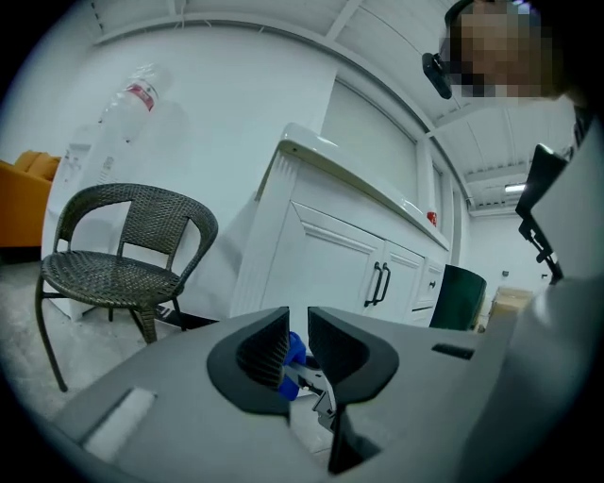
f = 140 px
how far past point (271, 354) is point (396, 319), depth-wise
342 mm
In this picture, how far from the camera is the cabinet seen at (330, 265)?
306 mm
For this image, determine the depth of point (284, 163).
258 mm
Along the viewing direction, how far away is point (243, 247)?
701 mm
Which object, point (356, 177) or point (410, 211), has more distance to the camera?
Point (410, 211)
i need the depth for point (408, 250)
421 mm
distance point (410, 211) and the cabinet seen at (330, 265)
321 mm
